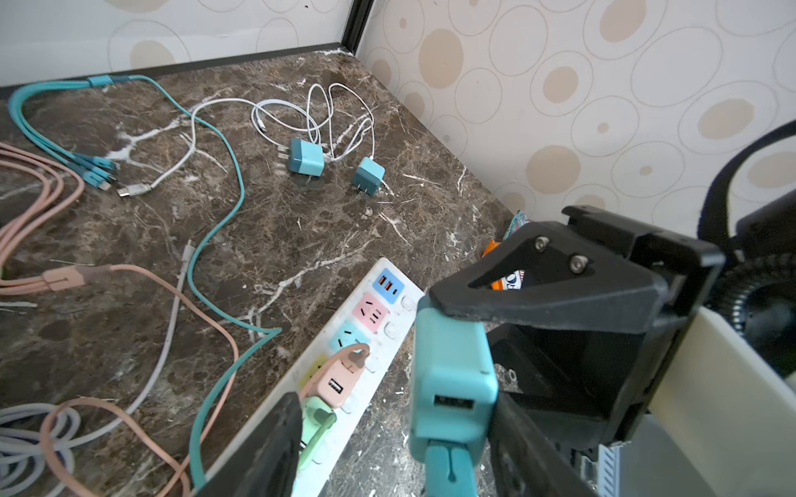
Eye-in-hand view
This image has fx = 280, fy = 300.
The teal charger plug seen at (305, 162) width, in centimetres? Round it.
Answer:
5 cm
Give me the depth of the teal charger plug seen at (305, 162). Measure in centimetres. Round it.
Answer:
39 cm
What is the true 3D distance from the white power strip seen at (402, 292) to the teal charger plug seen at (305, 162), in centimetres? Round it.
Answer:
21 cm
